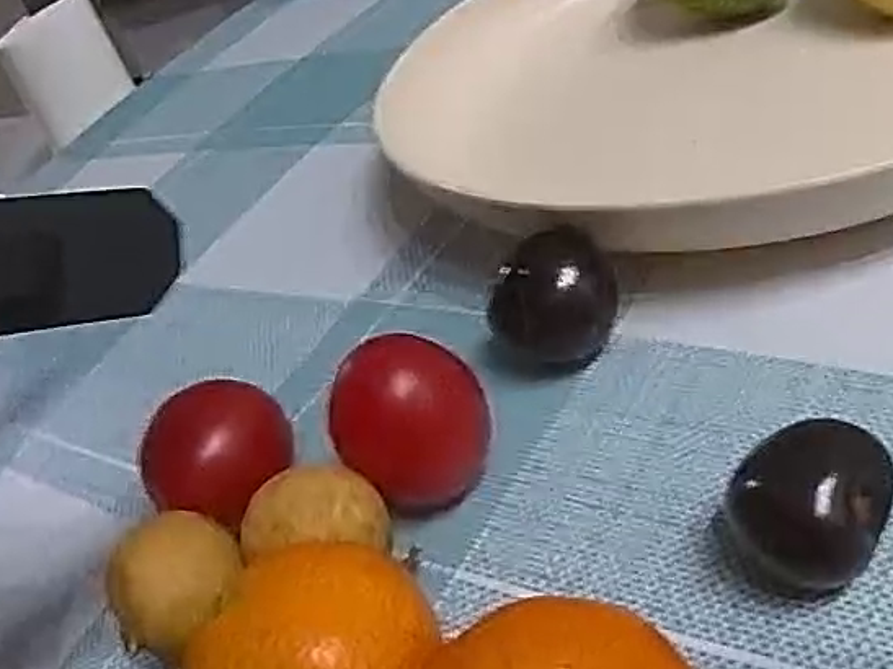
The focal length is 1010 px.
From the camera's spot, on which side of the paper roll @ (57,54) should I tell someone to look for the tomato @ (402,407), right or left?
=> right
If this shot were displayed mirrored, like a selfie preview, is the paper roll on the right or left of the tomato @ (402,407)?
=> right
